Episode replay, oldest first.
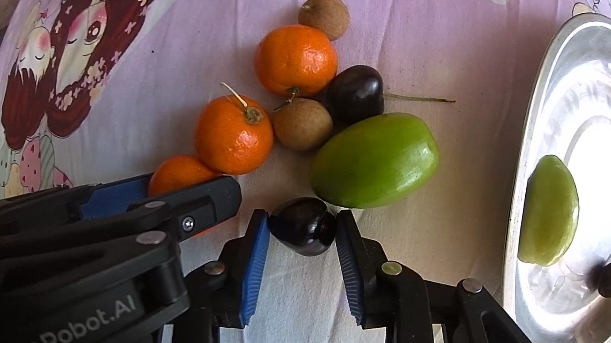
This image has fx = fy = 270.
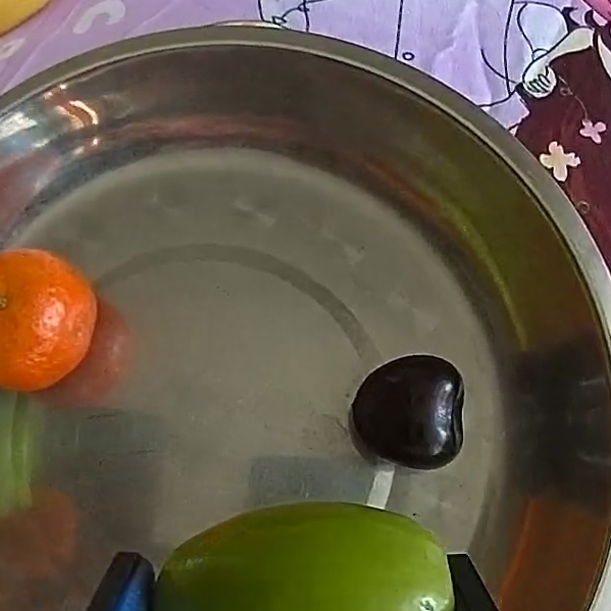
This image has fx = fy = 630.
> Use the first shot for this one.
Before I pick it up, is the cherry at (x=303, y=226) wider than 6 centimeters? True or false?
false
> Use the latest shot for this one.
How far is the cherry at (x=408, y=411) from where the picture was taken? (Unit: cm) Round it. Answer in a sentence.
Its depth is about 15 centimeters.
